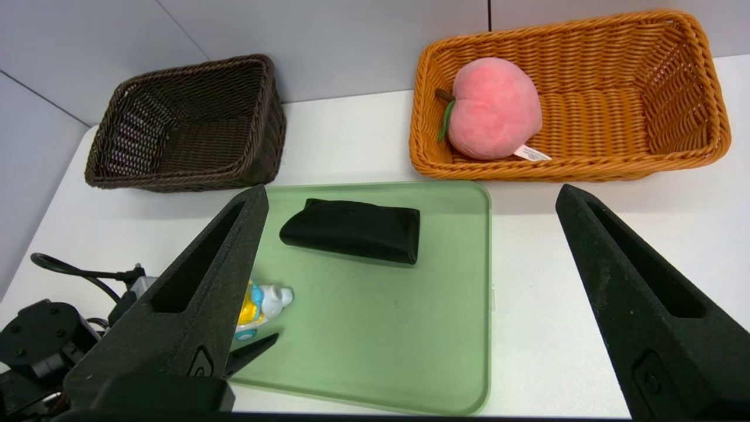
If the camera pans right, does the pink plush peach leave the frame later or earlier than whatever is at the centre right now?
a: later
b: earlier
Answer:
a
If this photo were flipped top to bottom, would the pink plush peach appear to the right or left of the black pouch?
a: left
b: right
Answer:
b
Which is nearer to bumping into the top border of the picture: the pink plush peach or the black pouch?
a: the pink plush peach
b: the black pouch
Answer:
a
